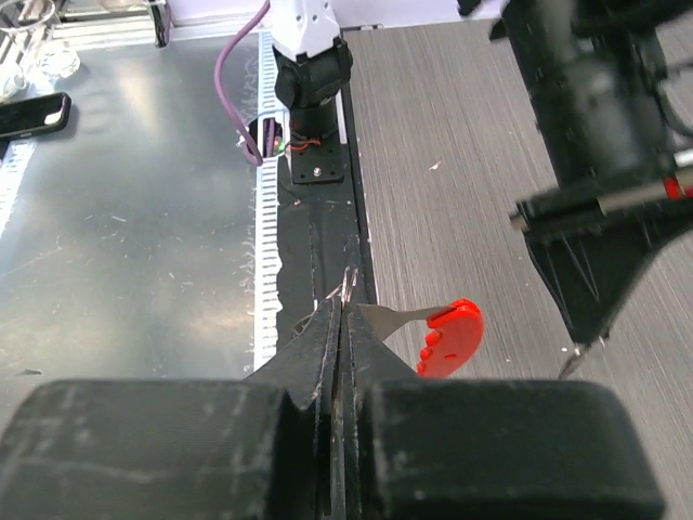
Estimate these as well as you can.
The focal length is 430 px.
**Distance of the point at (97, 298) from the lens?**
Somewhere near 19.4 inches.

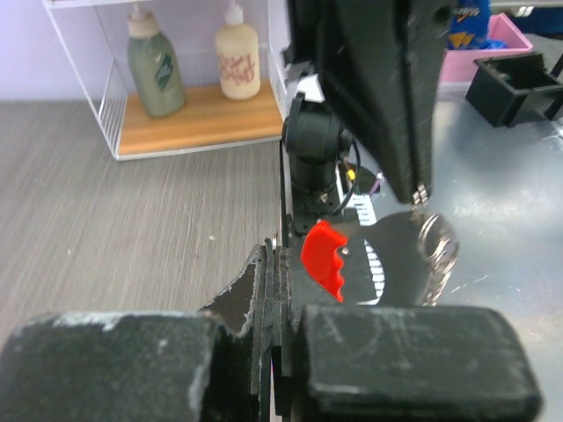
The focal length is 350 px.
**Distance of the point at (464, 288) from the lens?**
Somewhere near 16.8 inches.

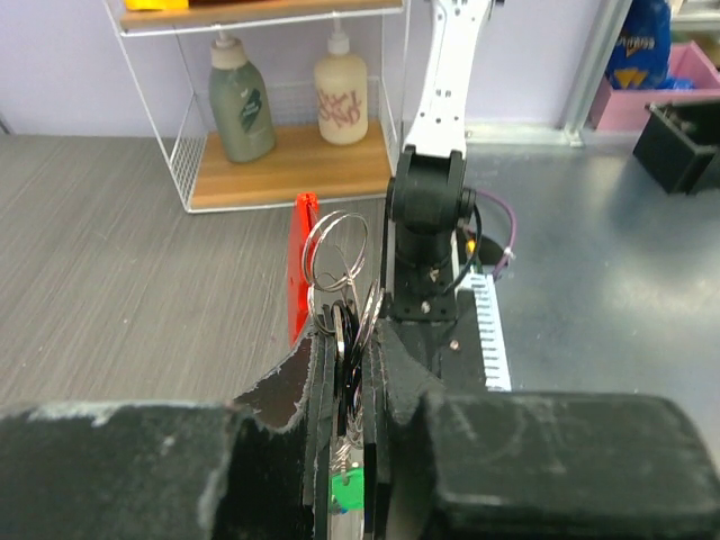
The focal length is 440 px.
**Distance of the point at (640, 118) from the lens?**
Somewhere near 26.8 inches.

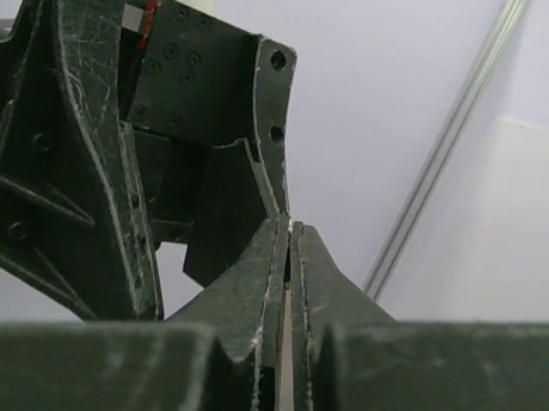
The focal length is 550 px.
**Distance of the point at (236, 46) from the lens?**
Somewhere near 8.9 inches.

